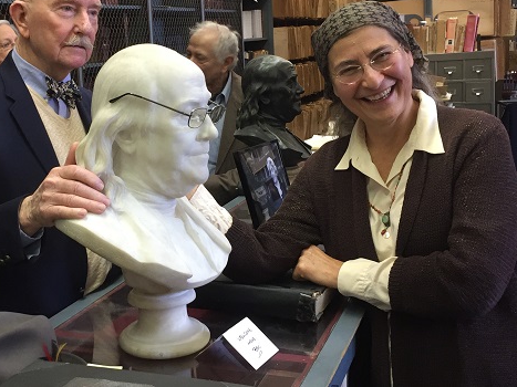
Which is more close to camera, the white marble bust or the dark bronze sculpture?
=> white marble bust
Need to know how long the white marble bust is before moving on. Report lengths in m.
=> 0.58
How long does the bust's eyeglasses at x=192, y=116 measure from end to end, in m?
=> 0.21
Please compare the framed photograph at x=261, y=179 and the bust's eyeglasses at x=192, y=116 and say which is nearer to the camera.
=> bust's eyeglasses
